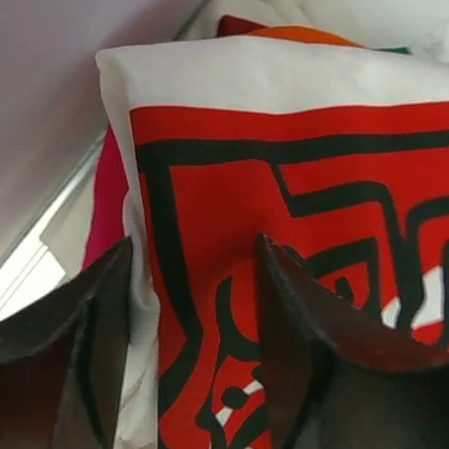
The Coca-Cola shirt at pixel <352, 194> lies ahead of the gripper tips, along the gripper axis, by 19 mm.
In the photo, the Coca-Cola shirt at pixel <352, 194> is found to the right of the gripper.
